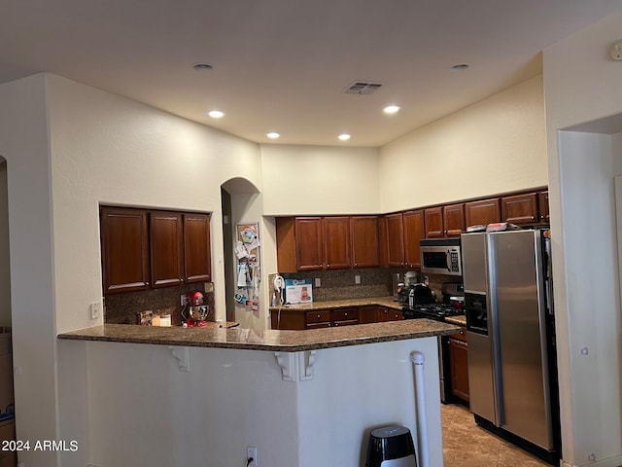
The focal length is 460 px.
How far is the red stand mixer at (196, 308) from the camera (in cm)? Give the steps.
Edge pixels: (195, 291), (195, 326)
True size ≈ 36.2 cm
Size in pixels = 326 - 291 = 35 px
Depth = focal length × true size / size in pixels = 460 × 36.2 / 35 = 475.8 cm
